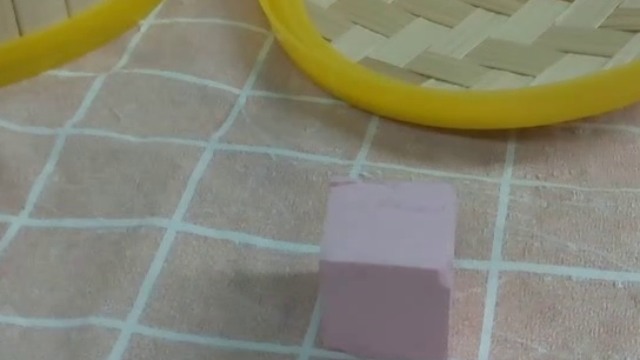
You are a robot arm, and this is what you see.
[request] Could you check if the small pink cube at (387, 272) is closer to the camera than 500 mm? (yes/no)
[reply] Yes
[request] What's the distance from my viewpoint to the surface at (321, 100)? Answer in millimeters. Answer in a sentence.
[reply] Looking through the camera, the surface at (321, 100) is about 385 mm away.
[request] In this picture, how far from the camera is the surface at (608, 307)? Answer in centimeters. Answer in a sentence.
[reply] The camera sees the surface at (608, 307) at a depth of 29.6 cm.
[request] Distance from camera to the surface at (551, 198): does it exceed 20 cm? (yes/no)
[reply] Yes
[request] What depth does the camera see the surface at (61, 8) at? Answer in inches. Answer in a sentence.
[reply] The surface at (61, 8) appears at a camera distance of 15.8 in.
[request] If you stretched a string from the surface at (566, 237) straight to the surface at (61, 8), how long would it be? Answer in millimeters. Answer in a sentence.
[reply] A string stretched from the surface at (566, 237) to the surface at (61, 8) would measure 199 mm.
